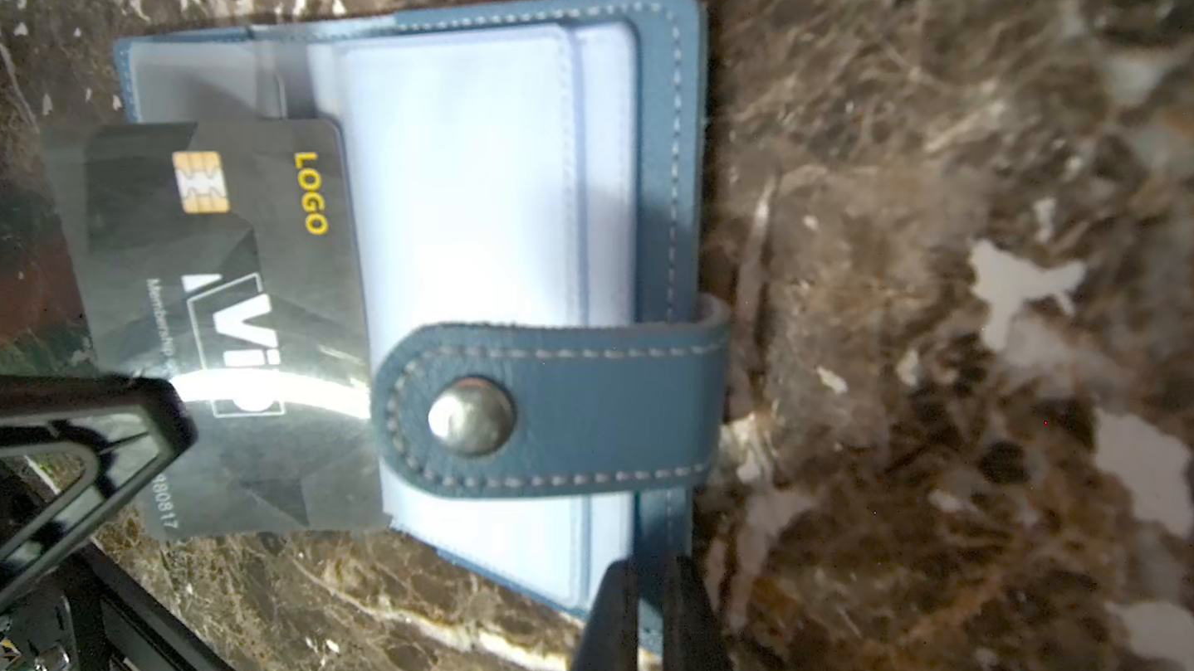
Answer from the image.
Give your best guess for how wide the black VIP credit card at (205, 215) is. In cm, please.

5.5 cm

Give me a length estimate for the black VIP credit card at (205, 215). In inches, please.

3.4 in

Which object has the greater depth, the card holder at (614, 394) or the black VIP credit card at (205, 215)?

the black VIP credit card

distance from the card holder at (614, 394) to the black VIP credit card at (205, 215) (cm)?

9.4 cm

